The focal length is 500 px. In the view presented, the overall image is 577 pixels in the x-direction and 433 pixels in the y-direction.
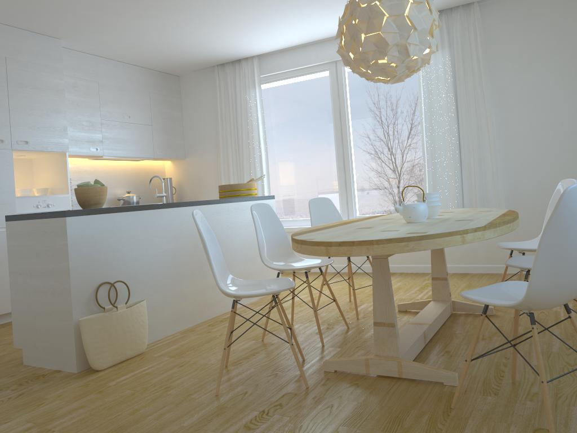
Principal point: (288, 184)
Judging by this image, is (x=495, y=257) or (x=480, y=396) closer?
(x=480, y=396)

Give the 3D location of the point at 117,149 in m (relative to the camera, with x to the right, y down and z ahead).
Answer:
(-2.01, -0.42, 5.87)

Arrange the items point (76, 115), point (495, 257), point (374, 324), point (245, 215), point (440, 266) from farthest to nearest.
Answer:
point (76, 115) > point (495, 257) > point (245, 215) > point (440, 266) > point (374, 324)

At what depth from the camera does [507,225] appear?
8.26ft

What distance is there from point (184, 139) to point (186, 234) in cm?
330

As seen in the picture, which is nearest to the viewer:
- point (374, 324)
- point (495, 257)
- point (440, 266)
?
point (374, 324)

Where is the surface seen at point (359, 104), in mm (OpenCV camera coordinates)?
(816, -927, 5752)

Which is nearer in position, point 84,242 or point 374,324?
point 374,324

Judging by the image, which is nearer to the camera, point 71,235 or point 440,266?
point 71,235

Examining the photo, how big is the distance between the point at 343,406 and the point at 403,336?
75 cm

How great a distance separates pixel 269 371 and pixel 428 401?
88cm

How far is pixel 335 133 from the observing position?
19.2ft

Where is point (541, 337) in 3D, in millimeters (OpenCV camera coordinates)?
(1467, 884, 2894)

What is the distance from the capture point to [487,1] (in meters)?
4.96

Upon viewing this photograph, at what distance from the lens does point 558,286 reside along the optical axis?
178 cm

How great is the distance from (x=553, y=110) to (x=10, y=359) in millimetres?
4924

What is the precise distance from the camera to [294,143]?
6.17m

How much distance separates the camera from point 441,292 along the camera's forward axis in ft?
11.7

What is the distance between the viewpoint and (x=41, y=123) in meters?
4.82

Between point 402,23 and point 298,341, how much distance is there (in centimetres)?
204

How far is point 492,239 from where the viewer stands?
4.99 metres

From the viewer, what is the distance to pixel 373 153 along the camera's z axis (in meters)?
5.68

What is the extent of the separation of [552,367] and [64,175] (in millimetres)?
4550
